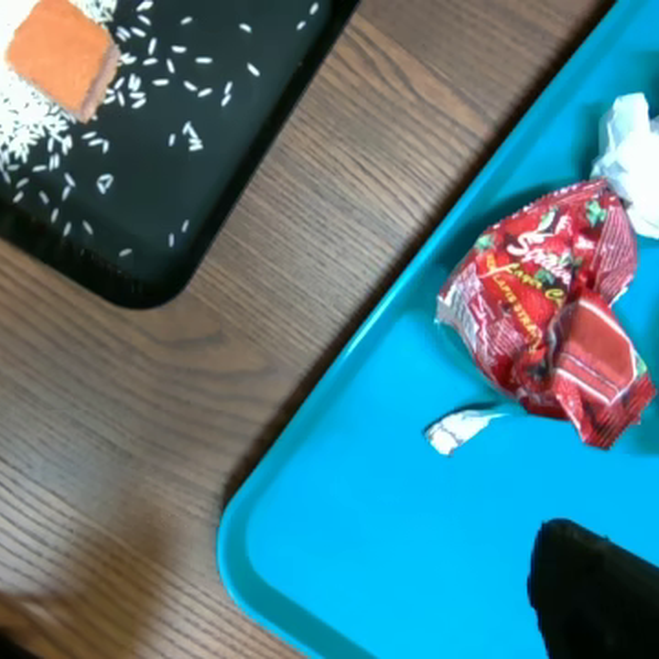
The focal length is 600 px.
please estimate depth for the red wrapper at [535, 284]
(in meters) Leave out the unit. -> 0.277
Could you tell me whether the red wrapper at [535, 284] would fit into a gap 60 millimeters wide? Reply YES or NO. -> NO
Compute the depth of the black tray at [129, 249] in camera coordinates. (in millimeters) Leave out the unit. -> 288
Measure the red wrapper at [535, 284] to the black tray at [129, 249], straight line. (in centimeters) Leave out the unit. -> 19.3
